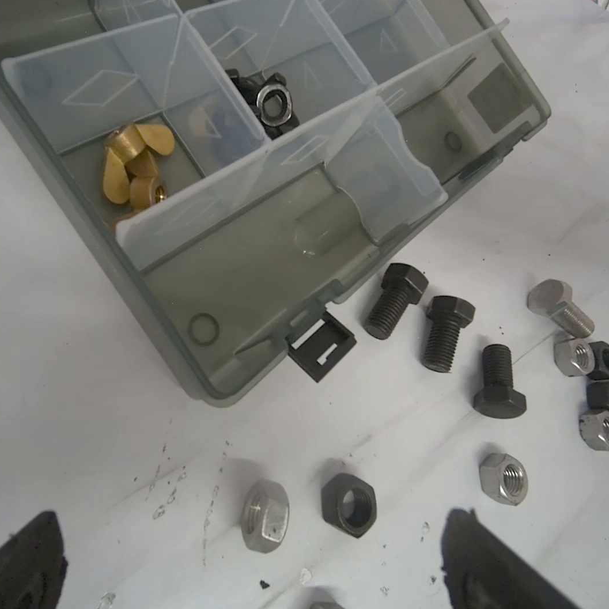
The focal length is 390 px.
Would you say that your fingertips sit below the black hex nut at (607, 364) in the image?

Yes

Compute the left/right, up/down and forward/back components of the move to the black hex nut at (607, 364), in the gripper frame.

Right: 26.4 cm, down: 7.3 cm, forward: 17.6 cm

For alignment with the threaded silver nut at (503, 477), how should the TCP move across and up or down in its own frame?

Right: 15.1 cm, down: 9.8 cm

